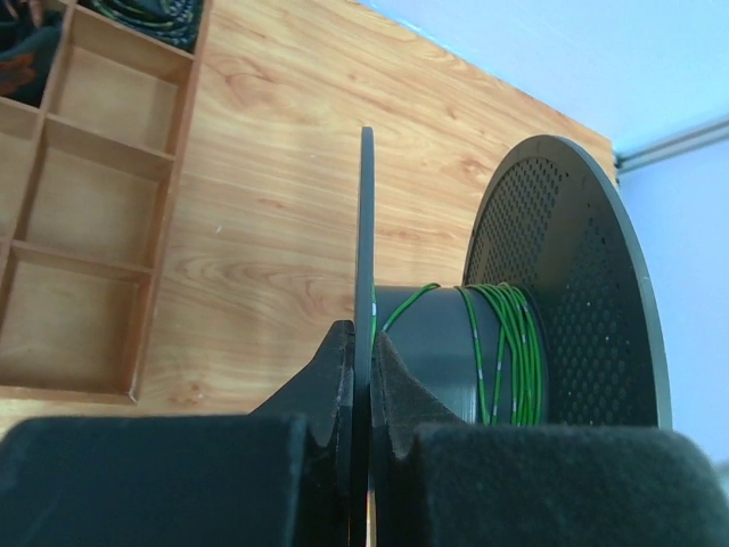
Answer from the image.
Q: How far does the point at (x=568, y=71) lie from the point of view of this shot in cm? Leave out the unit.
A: 67.7
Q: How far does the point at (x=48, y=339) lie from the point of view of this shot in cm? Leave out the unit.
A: 32.6
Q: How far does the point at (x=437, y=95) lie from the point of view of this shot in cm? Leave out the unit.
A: 60.7
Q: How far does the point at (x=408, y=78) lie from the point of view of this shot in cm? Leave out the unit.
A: 58.1
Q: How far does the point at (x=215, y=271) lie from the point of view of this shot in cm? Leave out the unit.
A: 40.5
